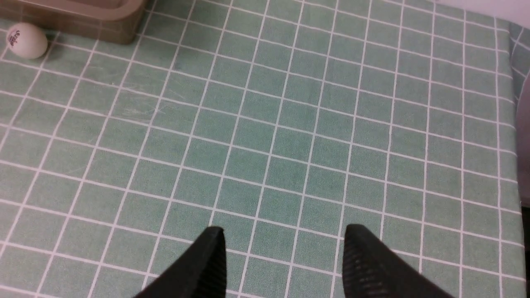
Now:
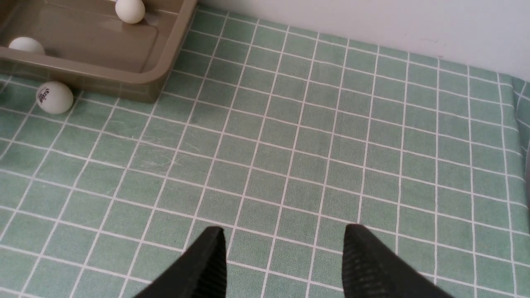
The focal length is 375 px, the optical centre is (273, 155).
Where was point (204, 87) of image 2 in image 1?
[187, 30]
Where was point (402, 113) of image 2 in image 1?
[395, 59]
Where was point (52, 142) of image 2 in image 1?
[28, 89]
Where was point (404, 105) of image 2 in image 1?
[398, 51]
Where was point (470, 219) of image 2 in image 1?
[459, 167]
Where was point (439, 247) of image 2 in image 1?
[427, 195]
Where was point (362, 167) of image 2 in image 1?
[353, 115]
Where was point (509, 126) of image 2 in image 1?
[504, 73]
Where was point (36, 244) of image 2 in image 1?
[17, 194]
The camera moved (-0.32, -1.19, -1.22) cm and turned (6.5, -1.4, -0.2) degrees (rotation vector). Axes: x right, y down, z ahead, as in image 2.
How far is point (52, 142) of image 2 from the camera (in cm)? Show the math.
In image 1: (28, 89)
Lens distortion: small
Without the rotation = (28, 89) rotated by (-6.5, 1.4, 0.2) degrees = (44, 132)
Shift in y = 132 − 142 = -10 px
Pixels from centre = 132 − 155 = -23 px
Depth = (focal length × move down − pixels from centre × move ahead) / shift = (375 × (-1.19) − (-23) × (-1.22)) / (-10) = (-446.25 − 28.06) / (-10) = -474.31 / (-10) = 47.4 cm
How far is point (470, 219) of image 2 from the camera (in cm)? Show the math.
In image 1: (459, 167)
Lens distortion: small
Without the rotation = (459, 167) rotated by (-6.5, 1.4, 0.2) degrees = (472, 211)
Shift in y = 211 − 219 = -8 px, too small to triangulate
Estimated depth ≈ 48.6 cm
